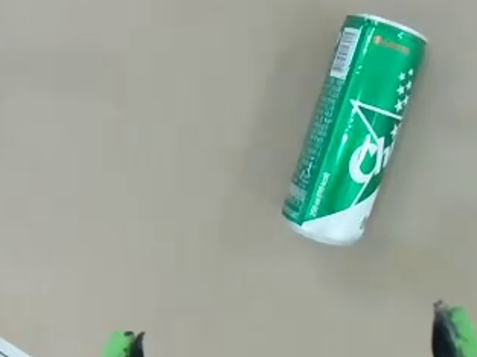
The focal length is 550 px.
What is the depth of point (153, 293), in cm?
38.7
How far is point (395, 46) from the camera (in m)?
0.297
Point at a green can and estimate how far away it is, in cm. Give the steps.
Location: (355, 128)
Endpoints: (318, 242), (389, 21)
Span in pixels = √((389 - 318)² + (242 - 21)²) = 232 px
Physical span ≈ 13.3 cm
Depth = focal length × physical span / span in pixels = 550 × 13.3 / 232 = 31.5 cm
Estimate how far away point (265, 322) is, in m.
0.376
